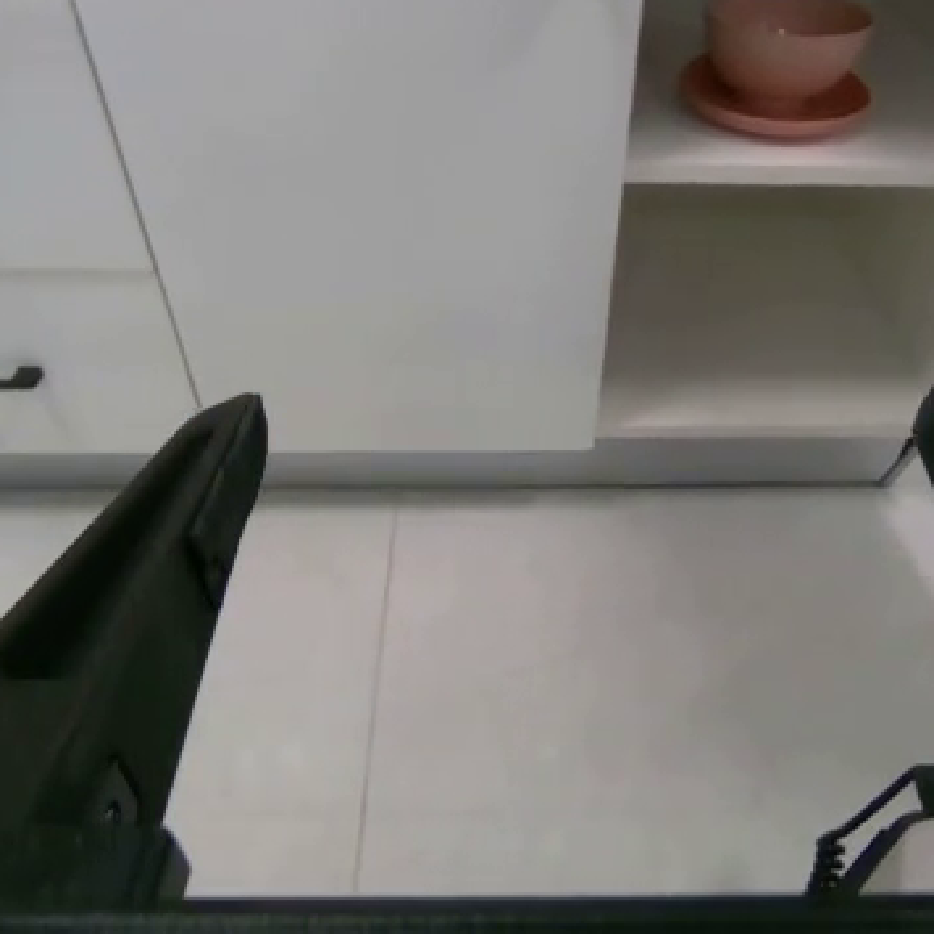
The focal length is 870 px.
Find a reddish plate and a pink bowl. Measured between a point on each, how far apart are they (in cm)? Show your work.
Reddish plate: at (835, 109), depth ≈ 75.7 cm
Pink bowl: at (787, 35), depth ≈ 71.5 cm
Gap across the image ≈ 6.8 cm
Depth gap = 75.7 − 71.5 = 4.2 cm
Total distance = √(gap across the image² + depth gap²) = √(6.8² + 4.2²) = 8.0 cm
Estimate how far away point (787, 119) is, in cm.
74.4
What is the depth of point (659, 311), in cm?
103.2
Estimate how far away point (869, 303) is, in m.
1.051
